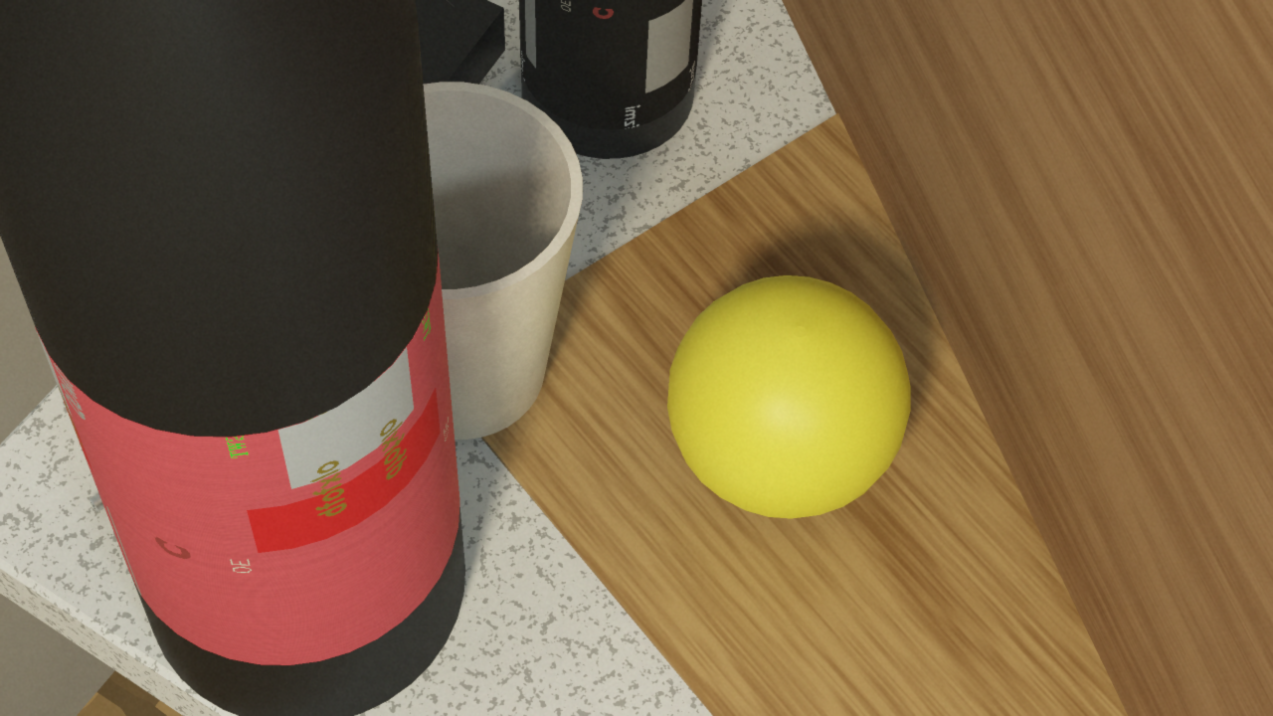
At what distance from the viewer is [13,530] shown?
0.603 meters

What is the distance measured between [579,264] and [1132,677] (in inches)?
8.10

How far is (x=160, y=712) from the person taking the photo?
1354 mm

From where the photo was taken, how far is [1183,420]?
49.9cm

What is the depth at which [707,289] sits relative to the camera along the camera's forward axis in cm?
65.0

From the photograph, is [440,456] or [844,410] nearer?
[440,456]

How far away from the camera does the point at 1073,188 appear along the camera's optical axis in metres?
0.526

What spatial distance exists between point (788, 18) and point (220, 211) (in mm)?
365

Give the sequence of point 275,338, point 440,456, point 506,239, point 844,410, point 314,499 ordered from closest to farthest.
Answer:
1. point 275,338
2. point 314,499
3. point 440,456
4. point 844,410
5. point 506,239

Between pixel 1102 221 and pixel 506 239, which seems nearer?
pixel 1102 221

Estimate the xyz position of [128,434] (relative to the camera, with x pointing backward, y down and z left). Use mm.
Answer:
(-451, 16, 106)

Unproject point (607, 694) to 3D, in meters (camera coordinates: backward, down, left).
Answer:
(-0.582, 0.091, 0.008)

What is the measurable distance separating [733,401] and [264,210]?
0.674 feet

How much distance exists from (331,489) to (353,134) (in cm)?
11.3

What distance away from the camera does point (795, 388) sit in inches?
22.00

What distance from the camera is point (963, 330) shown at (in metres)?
0.628

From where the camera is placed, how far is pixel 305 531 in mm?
484
